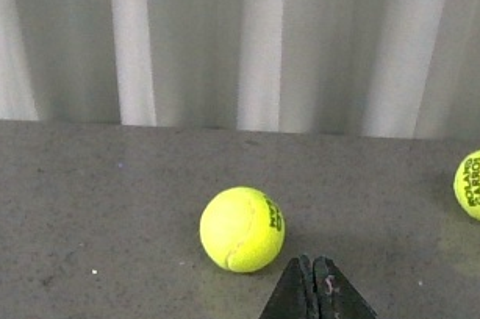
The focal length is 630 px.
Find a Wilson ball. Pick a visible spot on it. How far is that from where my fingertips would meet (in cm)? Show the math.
Where the fingertips would meet: pixel (298, 283), depth ≈ 10.2 cm
Wilson ball: pixel (241, 227), depth ≈ 47.2 cm
Forward = object depth - fingertip depth = 47.2 - 10.2 = 37.0 cm
Right of the fingertips ≈ -1.1 cm
Down from the fingertips ≈ 3.6 cm
Total distance = sqrt(forward^2 + right^2 + down^2) = sqrt(37.0^2 + (-1.1)^2 + 3.6^2) = 37.2 cm
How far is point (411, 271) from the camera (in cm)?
52.2
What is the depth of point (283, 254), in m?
0.531
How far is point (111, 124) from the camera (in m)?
0.729
